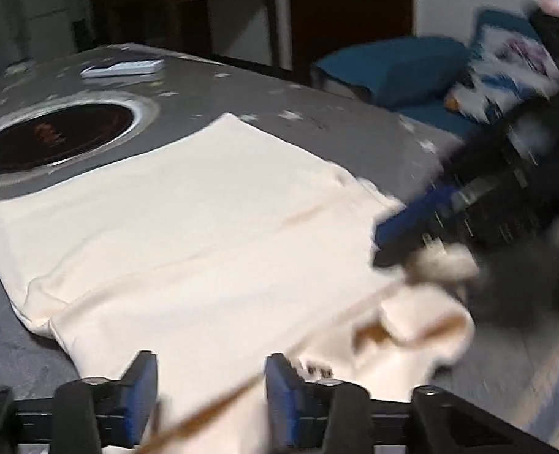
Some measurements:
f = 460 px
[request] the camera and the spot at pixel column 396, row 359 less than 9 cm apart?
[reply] No.
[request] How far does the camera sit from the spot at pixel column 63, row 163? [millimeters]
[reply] 454 mm, roughly.
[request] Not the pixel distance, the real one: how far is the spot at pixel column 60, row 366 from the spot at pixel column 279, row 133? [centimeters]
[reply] approx 34 cm
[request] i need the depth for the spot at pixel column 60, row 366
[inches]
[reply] That's 9 in.
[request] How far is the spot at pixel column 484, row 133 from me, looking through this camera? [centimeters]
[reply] It's about 27 cm away.
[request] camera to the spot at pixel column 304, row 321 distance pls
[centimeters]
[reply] Roughly 22 cm from the viewpoint.
